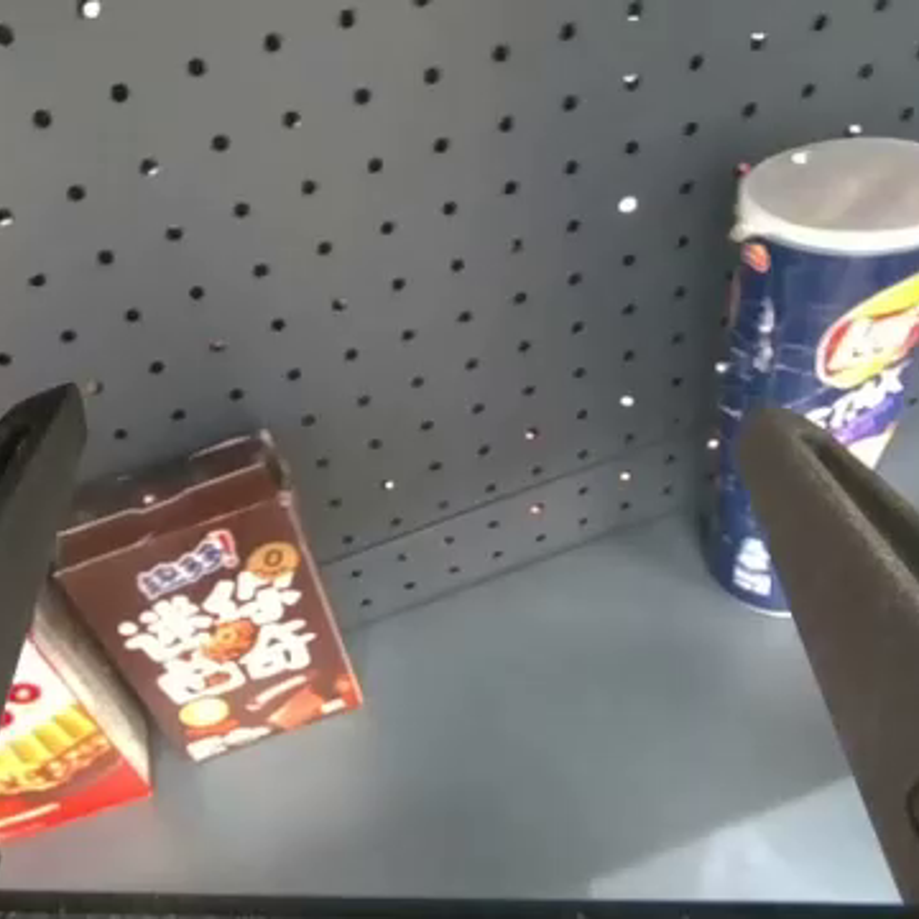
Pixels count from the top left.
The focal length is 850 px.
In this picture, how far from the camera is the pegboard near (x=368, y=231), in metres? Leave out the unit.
0.313
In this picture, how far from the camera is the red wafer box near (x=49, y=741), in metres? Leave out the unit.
0.354
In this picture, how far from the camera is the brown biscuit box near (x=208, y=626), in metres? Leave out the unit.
0.349
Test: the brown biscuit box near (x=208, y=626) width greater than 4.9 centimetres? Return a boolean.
true
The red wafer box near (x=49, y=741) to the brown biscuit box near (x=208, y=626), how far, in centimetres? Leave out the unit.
8.4
